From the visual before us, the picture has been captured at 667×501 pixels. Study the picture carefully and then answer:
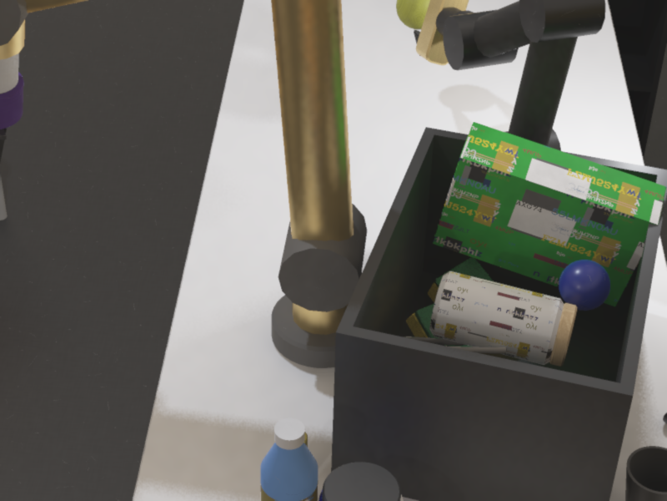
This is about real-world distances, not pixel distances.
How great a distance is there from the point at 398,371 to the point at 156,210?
174.4 centimetres

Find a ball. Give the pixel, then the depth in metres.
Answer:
[584,285], 1.481 metres

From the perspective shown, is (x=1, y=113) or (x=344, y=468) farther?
(x=1, y=113)

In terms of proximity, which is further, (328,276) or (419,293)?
(419,293)

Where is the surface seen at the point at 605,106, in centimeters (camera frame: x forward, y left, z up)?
(213.5, -43.0, 22.7)

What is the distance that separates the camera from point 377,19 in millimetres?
2338

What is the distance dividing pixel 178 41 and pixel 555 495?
8.054 ft

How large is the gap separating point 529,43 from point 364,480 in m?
0.606

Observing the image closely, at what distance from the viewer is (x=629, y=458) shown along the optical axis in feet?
4.716

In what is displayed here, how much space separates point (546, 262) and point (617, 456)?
0.329m

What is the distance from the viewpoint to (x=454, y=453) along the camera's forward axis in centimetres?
142.6

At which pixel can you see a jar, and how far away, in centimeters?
(503,318), 146.4 centimeters

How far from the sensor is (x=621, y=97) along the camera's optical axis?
215.8cm

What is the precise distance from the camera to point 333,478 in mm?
1363

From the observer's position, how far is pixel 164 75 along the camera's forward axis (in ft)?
11.486

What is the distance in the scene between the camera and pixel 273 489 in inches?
52.45

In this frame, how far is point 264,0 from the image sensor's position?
2.382 metres

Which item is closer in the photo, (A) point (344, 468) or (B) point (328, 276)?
(A) point (344, 468)

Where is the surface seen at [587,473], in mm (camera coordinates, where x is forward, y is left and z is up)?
(1389, -261, -229)
